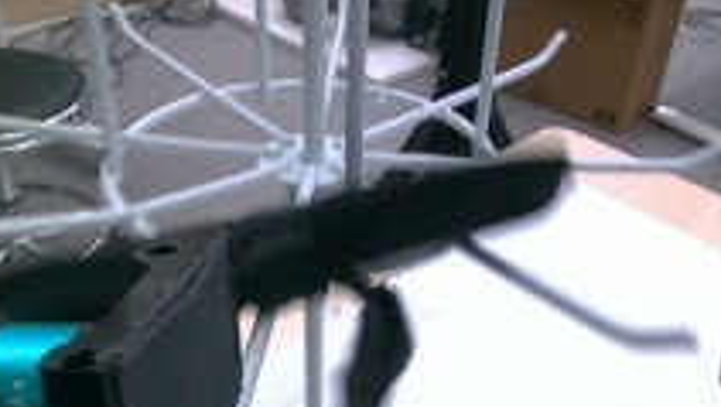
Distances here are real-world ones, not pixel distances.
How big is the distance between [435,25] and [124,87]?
0.966m

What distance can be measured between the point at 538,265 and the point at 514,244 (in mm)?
26

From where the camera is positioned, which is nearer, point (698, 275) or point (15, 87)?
point (698, 275)

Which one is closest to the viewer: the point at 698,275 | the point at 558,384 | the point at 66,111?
the point at 558,384

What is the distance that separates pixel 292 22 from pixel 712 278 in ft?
7.469

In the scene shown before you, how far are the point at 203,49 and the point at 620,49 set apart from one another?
1.277 m

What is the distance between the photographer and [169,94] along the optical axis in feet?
7.030

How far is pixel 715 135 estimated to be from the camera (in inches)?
83.24

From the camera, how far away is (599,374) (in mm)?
411

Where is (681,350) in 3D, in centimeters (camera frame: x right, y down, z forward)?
(18.5, 8.4, 41.1)

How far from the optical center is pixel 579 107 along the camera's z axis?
7.099ft

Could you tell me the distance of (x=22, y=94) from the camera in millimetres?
1146

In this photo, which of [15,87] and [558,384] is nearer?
[558,384]

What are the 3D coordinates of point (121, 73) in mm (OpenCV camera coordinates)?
(-693, -376, 2234)

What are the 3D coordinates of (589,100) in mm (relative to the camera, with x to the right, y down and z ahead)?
(666, -296, 2127)

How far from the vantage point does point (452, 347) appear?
0.424 metres

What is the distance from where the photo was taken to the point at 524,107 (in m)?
2.218

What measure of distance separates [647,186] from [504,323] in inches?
9.55

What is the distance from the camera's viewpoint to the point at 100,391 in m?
0.067

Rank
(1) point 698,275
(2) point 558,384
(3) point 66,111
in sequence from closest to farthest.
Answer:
(2) point 558,384, (1) point 698,275, (3) point 66,111

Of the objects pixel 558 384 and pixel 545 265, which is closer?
pixel 558 384

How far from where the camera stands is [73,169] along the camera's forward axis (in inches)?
69.02

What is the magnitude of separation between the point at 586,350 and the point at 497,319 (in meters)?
0.056
